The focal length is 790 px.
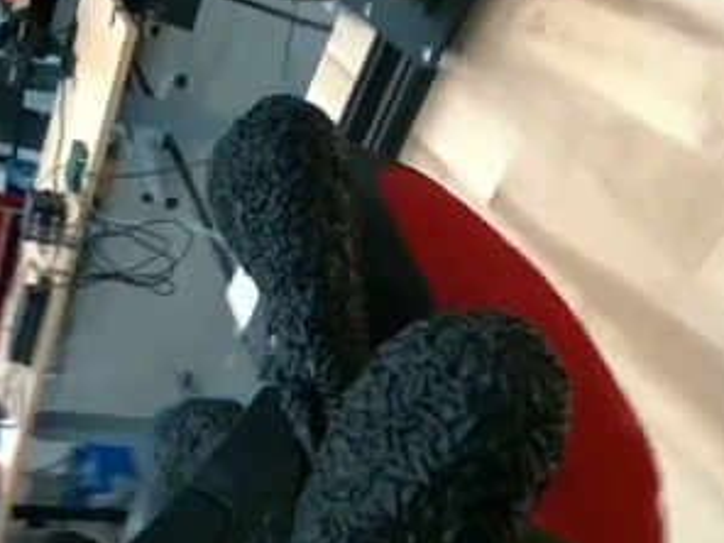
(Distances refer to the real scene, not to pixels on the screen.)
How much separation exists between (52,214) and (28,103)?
157.7cm

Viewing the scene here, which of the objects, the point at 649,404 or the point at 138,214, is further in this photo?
the point at 138,214

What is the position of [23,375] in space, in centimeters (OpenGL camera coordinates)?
(-101.4, -31.1, -223.7)

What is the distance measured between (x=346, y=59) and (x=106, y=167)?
1.404 metres

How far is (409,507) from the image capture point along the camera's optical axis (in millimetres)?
62

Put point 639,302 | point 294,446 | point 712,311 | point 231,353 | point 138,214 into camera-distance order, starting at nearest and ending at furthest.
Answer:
point 294,446 < point 712,311 < point 639,302 < point 231,353 < point 138,214

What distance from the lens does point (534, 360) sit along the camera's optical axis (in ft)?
0.213

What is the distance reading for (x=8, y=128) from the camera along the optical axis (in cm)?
339.6

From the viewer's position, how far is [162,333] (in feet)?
11.868

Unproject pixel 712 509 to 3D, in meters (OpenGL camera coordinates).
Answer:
(0.154, -0.107, -0.378)

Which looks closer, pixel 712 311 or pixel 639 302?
pixel 712 311

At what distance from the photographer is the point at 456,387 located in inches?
2.50

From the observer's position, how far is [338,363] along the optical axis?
0.291 ft

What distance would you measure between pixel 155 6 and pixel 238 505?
2.100 metres

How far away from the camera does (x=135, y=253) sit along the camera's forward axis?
3.196 m

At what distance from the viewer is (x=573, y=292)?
0.466 metres

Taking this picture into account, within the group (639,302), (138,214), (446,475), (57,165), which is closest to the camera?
(446,475)

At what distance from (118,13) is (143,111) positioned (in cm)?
95.1

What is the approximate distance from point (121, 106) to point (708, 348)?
5.729 feet

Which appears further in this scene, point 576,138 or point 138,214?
point 138,214

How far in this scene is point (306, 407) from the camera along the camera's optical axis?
0.088 m

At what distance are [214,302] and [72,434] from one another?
2.508 feet

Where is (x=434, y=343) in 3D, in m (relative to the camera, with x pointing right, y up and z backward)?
(0.006, -0.006, -0.066)
